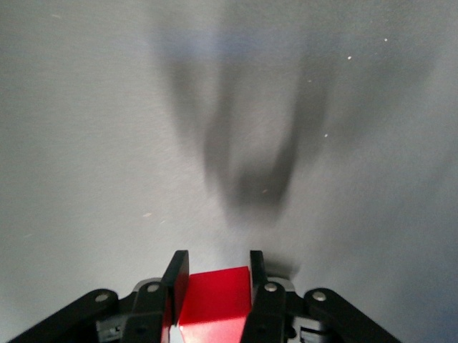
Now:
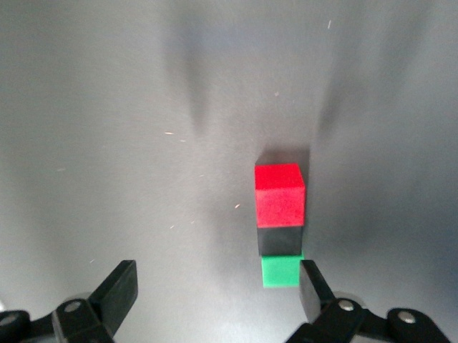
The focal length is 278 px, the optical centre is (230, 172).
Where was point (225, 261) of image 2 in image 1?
hidden
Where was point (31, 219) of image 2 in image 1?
out of view
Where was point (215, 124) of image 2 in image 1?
[198, 216]
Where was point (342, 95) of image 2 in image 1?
[331, 203]
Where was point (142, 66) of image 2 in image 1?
[121, 159]
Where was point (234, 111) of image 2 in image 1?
[219, 207]
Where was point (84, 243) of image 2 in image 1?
[54, 303]
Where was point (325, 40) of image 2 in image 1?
[319, 155]
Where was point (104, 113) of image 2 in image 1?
[79, 197]
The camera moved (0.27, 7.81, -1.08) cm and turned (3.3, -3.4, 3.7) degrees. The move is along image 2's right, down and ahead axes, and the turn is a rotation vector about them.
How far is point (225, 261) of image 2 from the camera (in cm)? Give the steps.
Same point in image 1: hidden, so can't triangulate
Depth ≈ 27.0 cm
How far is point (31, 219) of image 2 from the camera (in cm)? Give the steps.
Same point in image 1: out of view, so can't triangulate
Depth ≈ 26.0 cm
